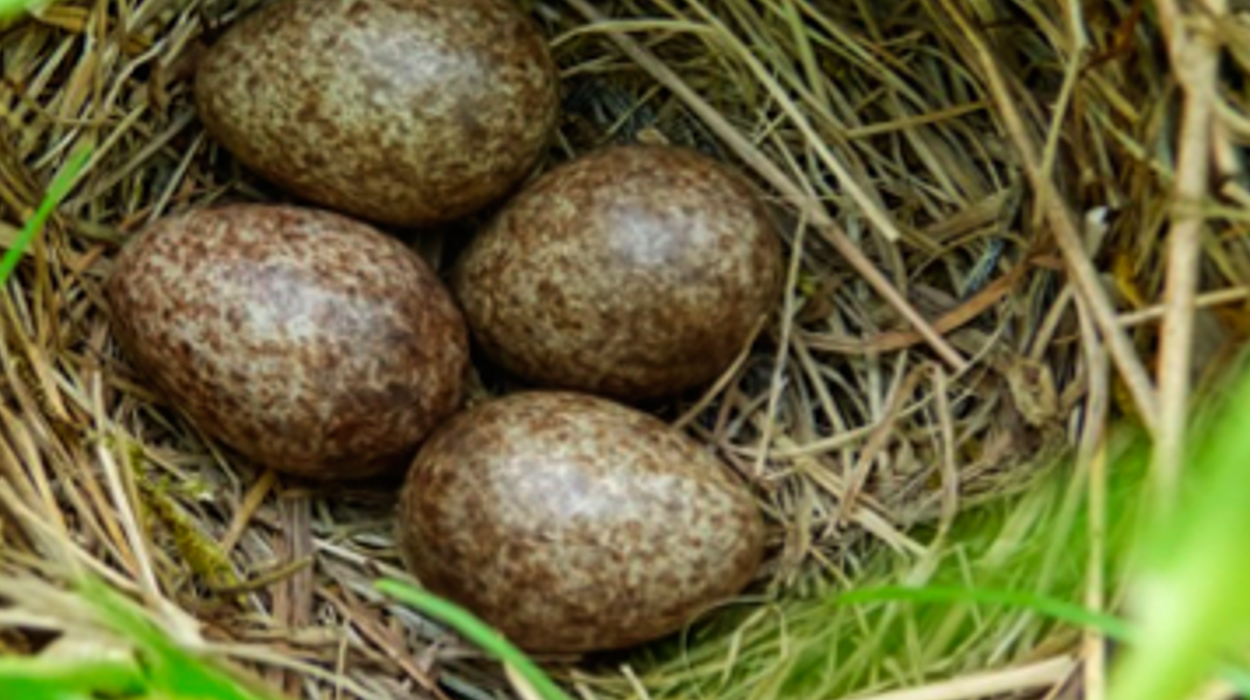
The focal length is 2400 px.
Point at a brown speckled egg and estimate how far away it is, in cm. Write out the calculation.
Pixel: (575, 523)
Edge pixels: (404, 498), (761, 551)
Apparent span = √((761 - 404)² + (551 - 498)²) = 361 px
Real span ≈ 2.4 cm
Depth = focal length × real span / apparent span = 2400 × 2.4 / 361 = 16.0 cm
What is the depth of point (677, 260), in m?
0.17
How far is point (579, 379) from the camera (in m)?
0.17
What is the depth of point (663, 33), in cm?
17.8
